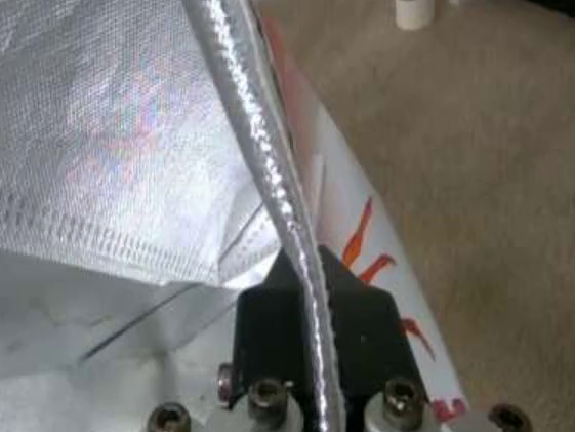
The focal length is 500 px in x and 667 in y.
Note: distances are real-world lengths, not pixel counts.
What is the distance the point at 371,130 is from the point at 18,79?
0.826 m

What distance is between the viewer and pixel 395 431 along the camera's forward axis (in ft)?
0.286

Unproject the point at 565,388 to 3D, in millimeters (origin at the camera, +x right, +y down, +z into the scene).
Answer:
(307, 144, 553)

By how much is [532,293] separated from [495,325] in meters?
0.062

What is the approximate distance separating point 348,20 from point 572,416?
83.3 cm

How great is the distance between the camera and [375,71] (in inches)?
40.61

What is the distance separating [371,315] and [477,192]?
71.3cm

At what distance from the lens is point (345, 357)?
0.102m

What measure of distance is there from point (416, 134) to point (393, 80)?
0.480 ft

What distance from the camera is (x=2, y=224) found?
0.135 meters

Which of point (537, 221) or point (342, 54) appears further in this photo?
point (342, 54)

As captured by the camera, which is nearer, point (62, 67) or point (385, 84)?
point (62, 67)

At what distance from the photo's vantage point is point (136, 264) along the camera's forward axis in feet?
0.543

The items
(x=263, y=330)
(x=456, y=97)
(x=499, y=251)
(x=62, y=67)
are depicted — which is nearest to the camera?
(x=263, y=330)

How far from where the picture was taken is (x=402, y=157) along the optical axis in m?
0.860

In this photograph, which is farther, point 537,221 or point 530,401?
point 537,221

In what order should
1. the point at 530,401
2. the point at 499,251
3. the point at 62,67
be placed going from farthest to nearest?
the point at 499,251 > the point at 530,401 > the point at 62,67

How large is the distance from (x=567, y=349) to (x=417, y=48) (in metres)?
0.592

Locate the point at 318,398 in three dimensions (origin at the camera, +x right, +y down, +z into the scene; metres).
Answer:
(0.006, 0.027, 0.095)

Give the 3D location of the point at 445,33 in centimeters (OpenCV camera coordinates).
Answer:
(31.9, -27.6, 104.3)

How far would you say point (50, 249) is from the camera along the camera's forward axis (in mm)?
147

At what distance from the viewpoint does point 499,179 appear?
2.543 ft

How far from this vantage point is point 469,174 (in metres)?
0.796
